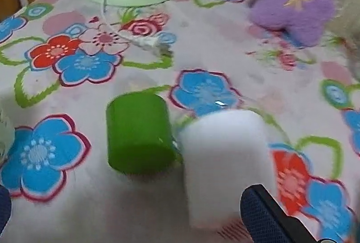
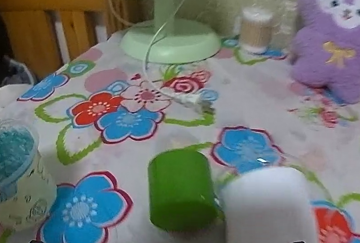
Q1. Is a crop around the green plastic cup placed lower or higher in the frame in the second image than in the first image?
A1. lower

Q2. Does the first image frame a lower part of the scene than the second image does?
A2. yes

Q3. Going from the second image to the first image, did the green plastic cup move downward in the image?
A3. no

